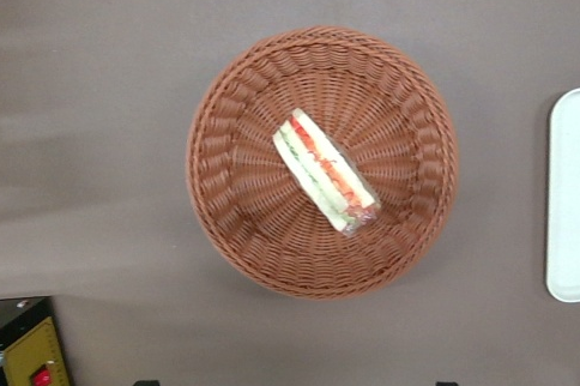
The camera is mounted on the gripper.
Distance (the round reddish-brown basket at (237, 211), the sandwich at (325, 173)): 0.145 meters
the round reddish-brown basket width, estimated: 0.291 meters
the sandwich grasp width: 0.053 meters
